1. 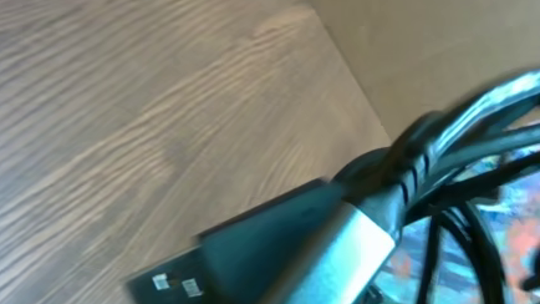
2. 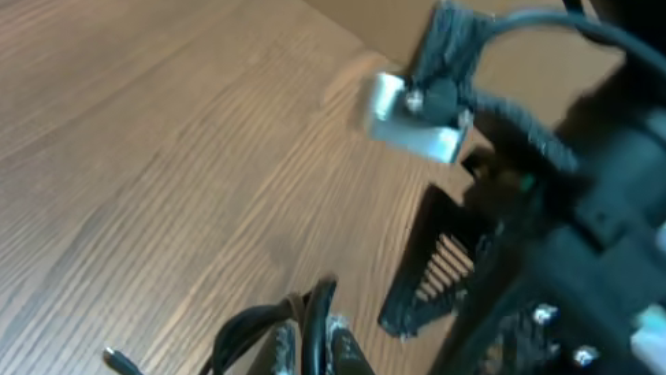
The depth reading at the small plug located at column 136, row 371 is 361 mm.
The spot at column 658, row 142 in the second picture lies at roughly 162 mm from the camera.
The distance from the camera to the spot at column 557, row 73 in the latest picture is 785 mm.
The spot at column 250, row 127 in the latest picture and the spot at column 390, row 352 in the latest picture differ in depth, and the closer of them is the spot at column 390, row 352 in the latest picture.
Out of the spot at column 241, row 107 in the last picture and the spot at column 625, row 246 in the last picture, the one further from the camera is the spot at column 241, row 107 in the last picture.
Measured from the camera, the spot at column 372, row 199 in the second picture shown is 617 mm away.
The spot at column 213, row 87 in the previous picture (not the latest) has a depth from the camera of 547 mm.
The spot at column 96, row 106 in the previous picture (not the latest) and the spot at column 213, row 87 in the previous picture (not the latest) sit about 168 mm from each other.
